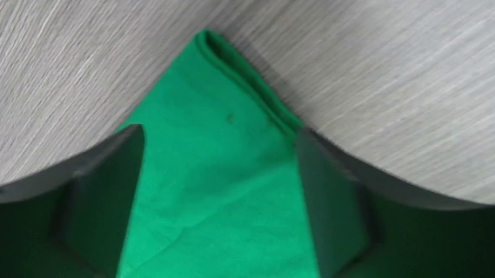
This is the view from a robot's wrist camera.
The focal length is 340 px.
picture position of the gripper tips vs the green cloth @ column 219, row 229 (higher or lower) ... Higher.
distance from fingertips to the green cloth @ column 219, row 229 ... 0.111 m.
